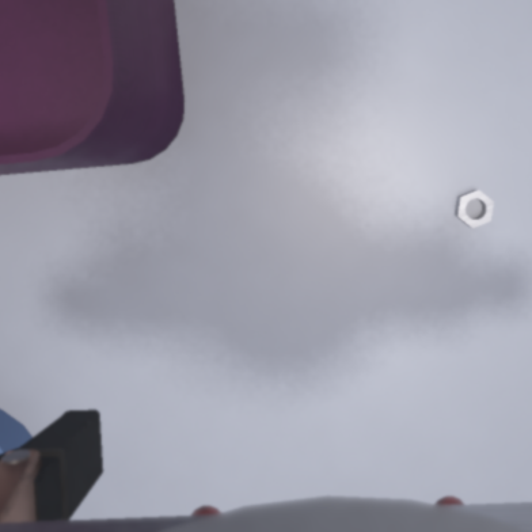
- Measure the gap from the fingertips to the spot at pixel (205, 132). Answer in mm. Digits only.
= 131
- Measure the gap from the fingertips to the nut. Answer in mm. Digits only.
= 121
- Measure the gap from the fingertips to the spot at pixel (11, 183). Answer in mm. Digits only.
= 164
